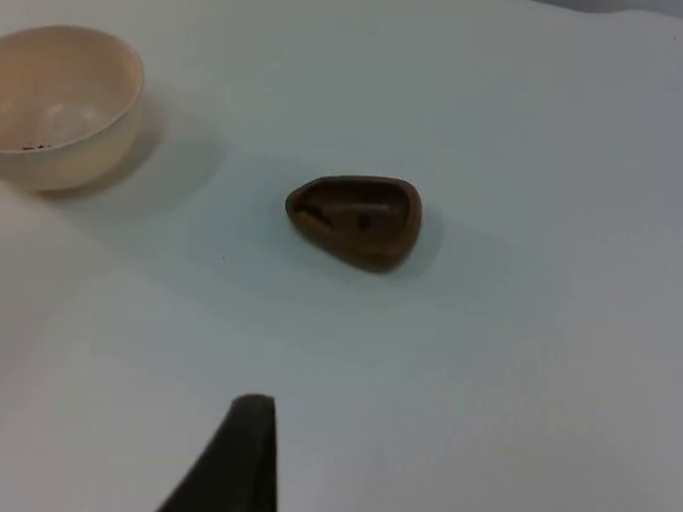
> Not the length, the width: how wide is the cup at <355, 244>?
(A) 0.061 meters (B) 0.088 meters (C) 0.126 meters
B
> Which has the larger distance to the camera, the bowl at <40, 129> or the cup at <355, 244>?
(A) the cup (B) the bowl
B
